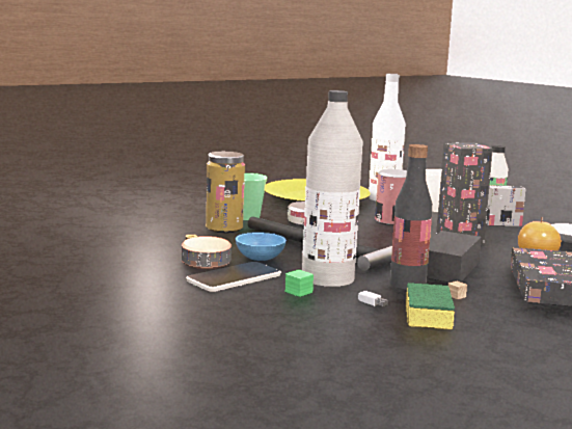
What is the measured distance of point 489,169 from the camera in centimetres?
158.1

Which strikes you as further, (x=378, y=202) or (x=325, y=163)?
(x=378, y=202)

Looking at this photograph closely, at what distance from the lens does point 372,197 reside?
196.4 centimetres

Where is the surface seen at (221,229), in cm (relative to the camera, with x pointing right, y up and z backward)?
(-12.7, -2.8, -160.6)

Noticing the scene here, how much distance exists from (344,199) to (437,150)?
155.5cm

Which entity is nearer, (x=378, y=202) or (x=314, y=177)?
(x=314, y=177)

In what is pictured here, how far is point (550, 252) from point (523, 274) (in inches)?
5.93

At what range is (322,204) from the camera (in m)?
1.295

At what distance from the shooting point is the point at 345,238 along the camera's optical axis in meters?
1.310

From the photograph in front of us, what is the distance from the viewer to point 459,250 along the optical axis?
1.379 meters

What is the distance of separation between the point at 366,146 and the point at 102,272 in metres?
1.579

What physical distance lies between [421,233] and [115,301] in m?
0.489

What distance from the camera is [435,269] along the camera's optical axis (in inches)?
54.14

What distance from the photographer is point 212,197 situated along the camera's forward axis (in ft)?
5.247

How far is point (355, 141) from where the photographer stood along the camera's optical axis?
1.281 metres

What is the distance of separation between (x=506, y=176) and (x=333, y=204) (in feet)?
2.156

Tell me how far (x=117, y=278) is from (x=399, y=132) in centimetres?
85.8

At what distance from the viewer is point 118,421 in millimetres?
867

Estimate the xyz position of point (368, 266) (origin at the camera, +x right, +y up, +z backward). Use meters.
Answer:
(0.141, -0.089, -1.404)

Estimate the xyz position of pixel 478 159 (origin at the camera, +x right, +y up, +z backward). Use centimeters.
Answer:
(37.1, 10.6, -156.7)
